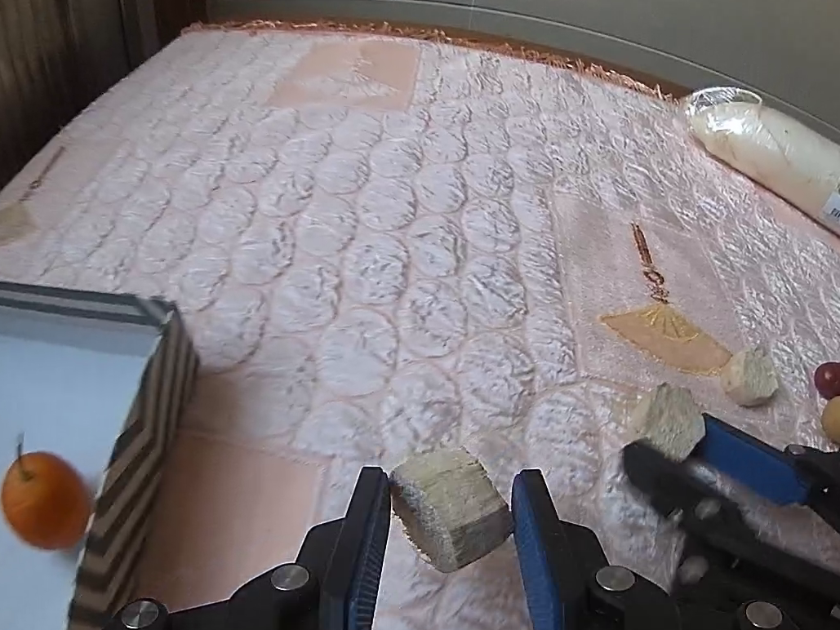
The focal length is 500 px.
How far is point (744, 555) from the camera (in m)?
0.109
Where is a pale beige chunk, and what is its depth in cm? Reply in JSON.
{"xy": [452, 512], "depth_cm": 11.2}
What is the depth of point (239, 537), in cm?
14.6
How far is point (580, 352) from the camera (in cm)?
21.0
